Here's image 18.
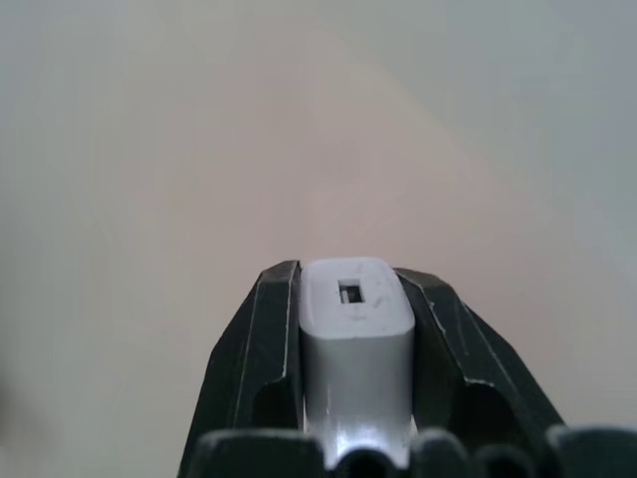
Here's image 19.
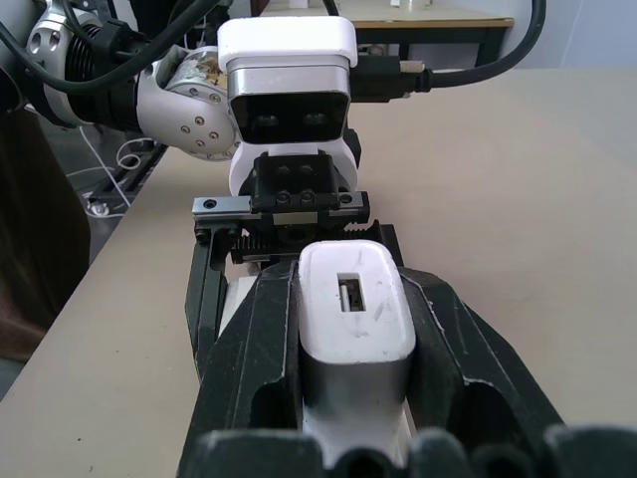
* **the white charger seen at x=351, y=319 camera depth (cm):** 7
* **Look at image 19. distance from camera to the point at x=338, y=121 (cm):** 15
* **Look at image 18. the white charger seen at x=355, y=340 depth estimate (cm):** 7
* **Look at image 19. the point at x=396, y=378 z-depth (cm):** 7
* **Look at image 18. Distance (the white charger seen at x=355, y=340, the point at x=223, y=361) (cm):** 2
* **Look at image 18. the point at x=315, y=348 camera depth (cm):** 7
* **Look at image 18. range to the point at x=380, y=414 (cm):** 8
